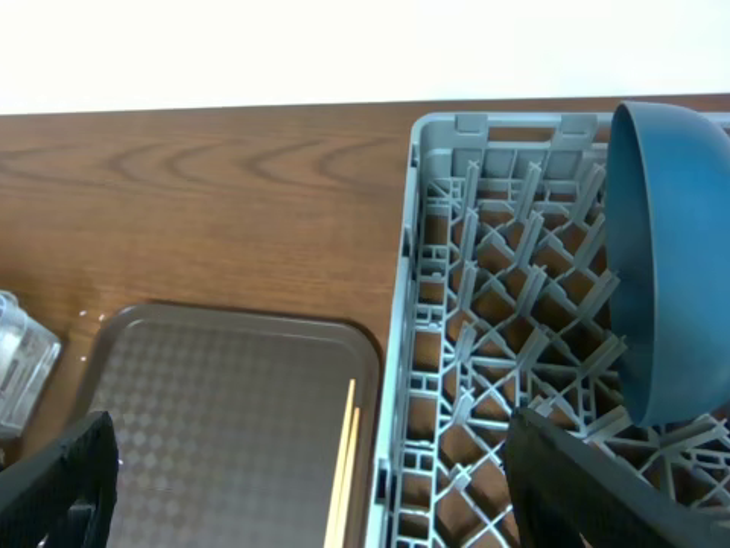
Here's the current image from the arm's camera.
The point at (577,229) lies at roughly 0.513 m from the camera.
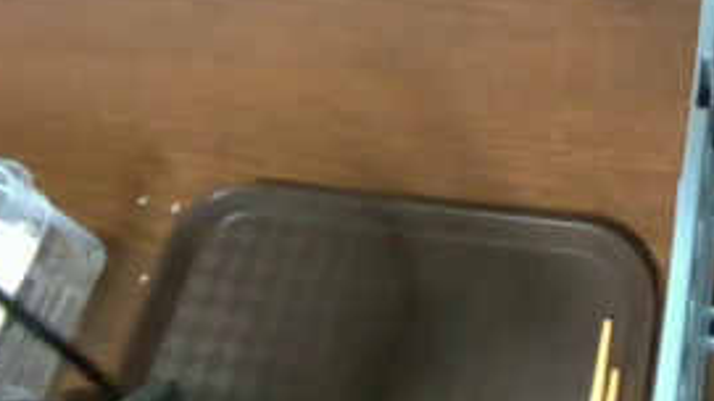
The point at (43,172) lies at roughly 0.640 m from the camera.
